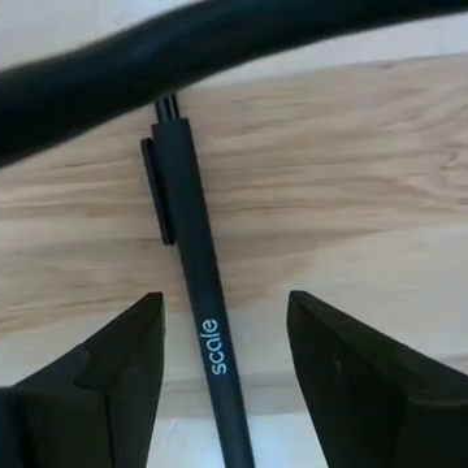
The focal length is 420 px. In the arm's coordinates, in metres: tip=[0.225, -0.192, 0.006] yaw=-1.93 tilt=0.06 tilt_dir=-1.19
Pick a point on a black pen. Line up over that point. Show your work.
Black pen: at (200, 306)
Going straight down, the gripper lands at: (225, 290)
Error right in the picture ≈ -0.007 m
Error up in the picture ≈ -0.005 m
Picture right, in the arm's axes = (cos(yaw), sin(yaw)) = (cos(-1.93), sin(-1.93)) = (-0.352, -0.936)
Picture up, in the arm's axes = (-sin(yaw), cos(yaw)) = (0.936, -0.352)
Move = error right * picture right + error up * picture up = -0.007 * (-0.352, -0.936) + (-0.005) * (0.936, -0.352) = (-0.002, 0.008) m
New position = tip + move = (0.225, -0.192) + (-0.002, 0.008) = (0.223, -0.184) m
Distance to move = sqrt((-0.002)^2 + 0.008^2) = 0.008 m
Lined up already (within 0.02 m)? 0.008 < 0.02, so yes
